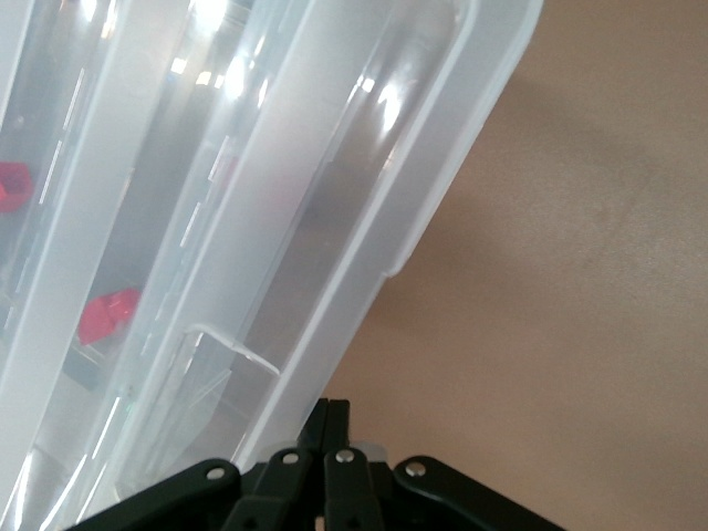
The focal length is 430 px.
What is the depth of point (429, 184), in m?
0.130
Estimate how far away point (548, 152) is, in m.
0.266
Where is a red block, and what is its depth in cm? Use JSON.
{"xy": [16, 183], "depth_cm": 20.5}
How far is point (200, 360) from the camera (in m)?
0.204
